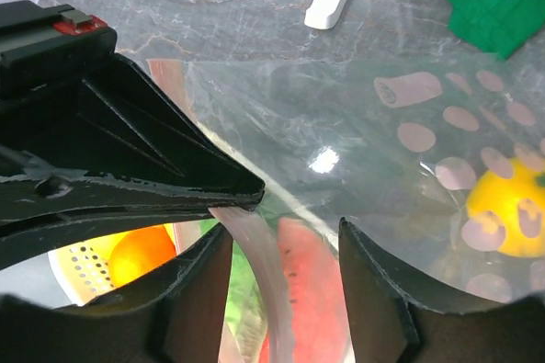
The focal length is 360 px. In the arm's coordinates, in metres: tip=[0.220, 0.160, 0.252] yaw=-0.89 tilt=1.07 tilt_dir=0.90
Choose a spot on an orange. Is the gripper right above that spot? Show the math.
Orange: pixel (145, 248)
Spot straight below the gripper: (371, 234)
Gap right in the image ≈ -0.211 m
Gap up in the image ≈ -0.013 m
Image right, in the arm's axes = (cos(yaw), sin(yaw)) = (cos(-0.89), sin(-0.89)) = (0.629, -0.777)
Image up, in the arm's axes = (-sin(yaw), cos(yaw)) = (0.777, 0.629)
Move = gap right × image right + gap up × image up = -0.211 × (0.629, -0.777) + (-0.013) × (0.777, 0.629) = (-0.143, 0.156) m
New position = tip + move = (0.220, 0.160) + (-0.143, 0.156) = (0.077, 0.316) m
Length of the move = √((-0.143)² + 0.156²) = 0.212 m
Lined up (within 0.02 m)? 0.212 ≥ 0.02, so no
